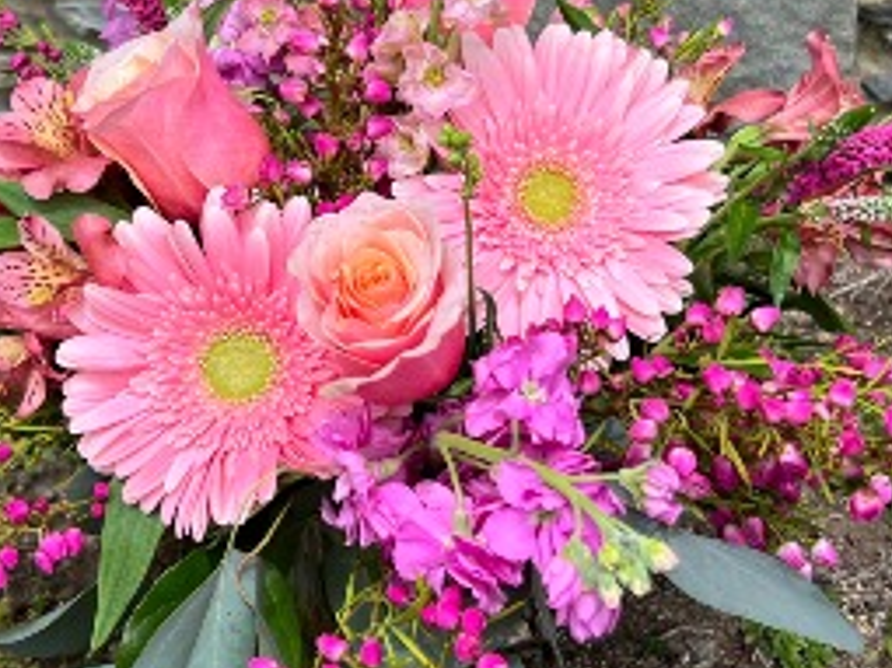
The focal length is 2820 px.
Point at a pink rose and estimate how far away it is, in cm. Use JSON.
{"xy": [169, 117], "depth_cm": 86.7}
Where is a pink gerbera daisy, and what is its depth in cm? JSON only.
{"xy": [201, 365], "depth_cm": 85.9}
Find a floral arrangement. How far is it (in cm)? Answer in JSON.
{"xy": [351, 323], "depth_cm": 82.2}
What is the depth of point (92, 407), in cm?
85.5
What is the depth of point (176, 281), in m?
0.857
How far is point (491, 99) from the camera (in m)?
0.874
